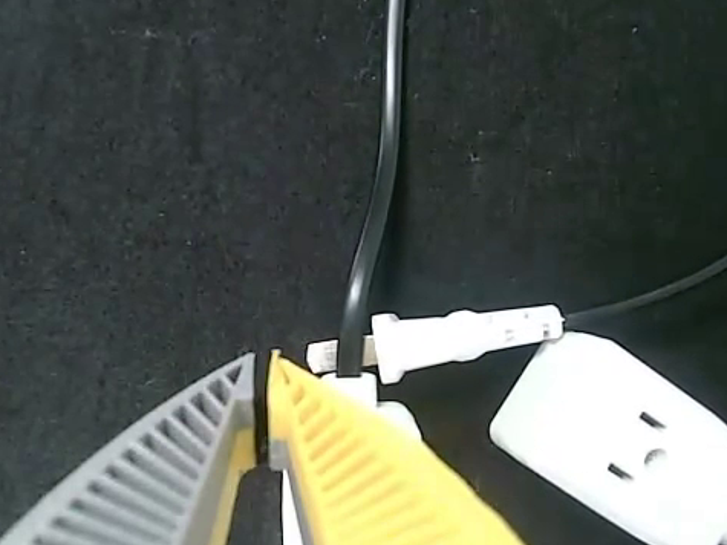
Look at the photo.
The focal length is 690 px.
(1) Find the depth of the white outlet socket at pixel (x=628, y=463). No need to be exact.
Solution: Close to 140 mm.
(2) Along the viewing direction, how far away is the point at (x=632, y=498)? No need to be exact.
Solution: Approximately 141 mm.
(3) Would you say the point at (x=684, y=375) is behind the point at (x=683, y=441), depth-wise, from the camera's view? True or false?
Solution: true
(4) Find the real distance, not the image one, between the point at (x=632, y=498) and the white outlet socket at pixel (x=628, y=463). No need to be exact.
Solution: I'd say 7 mm.
(5) As seen in the photo, which lies farther from the camera: the point at (x=420, y=536) or the point at (x=54, y=54)?
Solution: The more distant is the point at (x=54, y=54).
(6) Is the point at (x=377, y=360) farther from the camera than the point at (x=371, y=447)? True or false?
Solution: true
